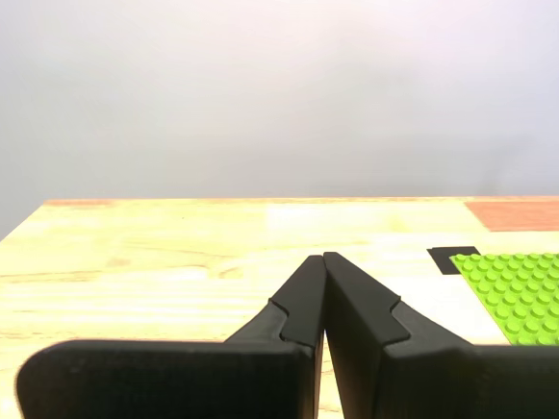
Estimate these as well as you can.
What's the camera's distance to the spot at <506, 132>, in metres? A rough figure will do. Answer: 1.01
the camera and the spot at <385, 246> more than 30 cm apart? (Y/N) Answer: Y.
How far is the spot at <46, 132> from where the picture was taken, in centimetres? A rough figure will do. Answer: 98
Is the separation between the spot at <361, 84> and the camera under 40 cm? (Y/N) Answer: N.
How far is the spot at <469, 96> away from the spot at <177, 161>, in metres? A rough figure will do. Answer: 0.79
